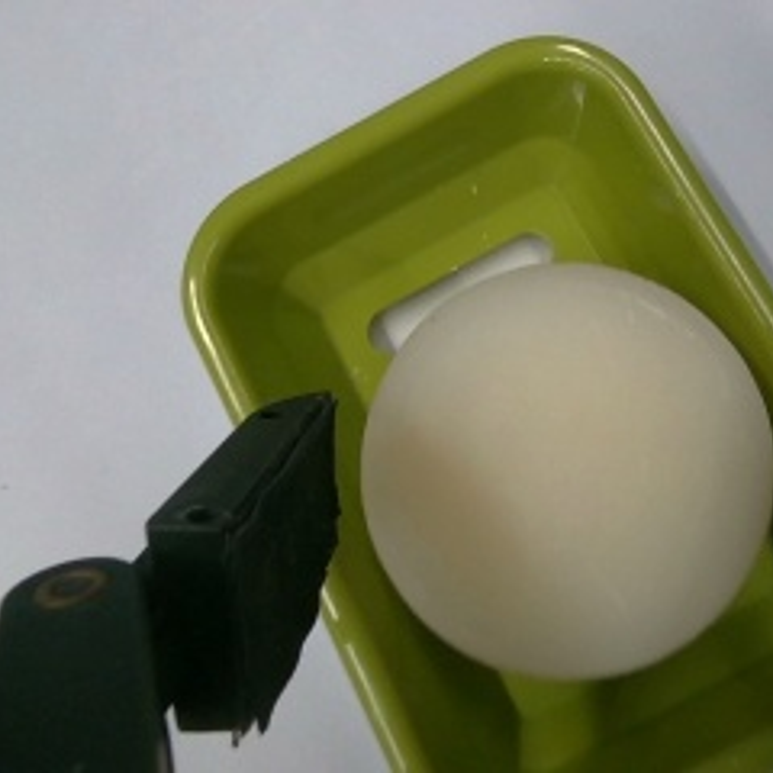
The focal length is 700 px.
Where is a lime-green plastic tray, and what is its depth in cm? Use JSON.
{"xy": [288, 243], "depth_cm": 13.6}
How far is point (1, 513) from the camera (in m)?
0.163
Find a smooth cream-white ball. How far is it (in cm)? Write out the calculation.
Pixel: (568, 465)
Edge pixels: (544, 678), (590, 265)
Size in pixels = √((590 − 544)² + (678 − 265)²) = 416 px
Actual size ≈ 6.5 cm
Depth = focal length × actual size / size in pixels = 700 × 6.5 / 416 = 10.9 cm
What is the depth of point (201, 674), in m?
0.067
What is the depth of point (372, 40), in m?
0.170
